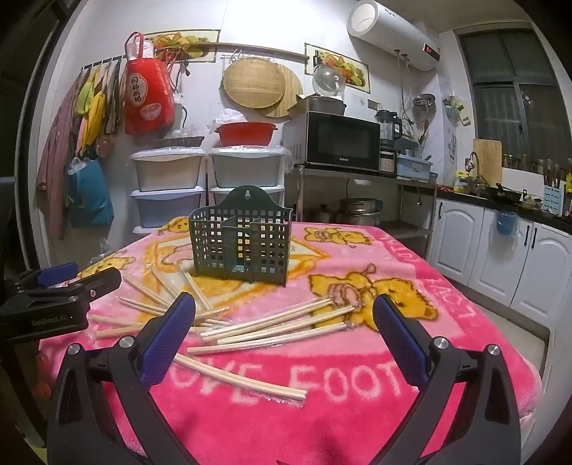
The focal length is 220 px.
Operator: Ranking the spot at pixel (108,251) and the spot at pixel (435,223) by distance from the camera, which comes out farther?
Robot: the spot at pixel (435,223)
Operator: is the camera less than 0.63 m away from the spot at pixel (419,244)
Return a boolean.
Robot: false
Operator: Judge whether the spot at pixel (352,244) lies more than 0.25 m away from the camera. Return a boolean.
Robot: true
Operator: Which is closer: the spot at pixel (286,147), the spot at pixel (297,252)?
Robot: the spot at pixel (297,252)
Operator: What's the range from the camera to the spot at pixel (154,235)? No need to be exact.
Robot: 0.61 m
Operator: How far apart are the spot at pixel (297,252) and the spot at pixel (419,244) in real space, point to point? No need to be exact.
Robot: 1.47 m
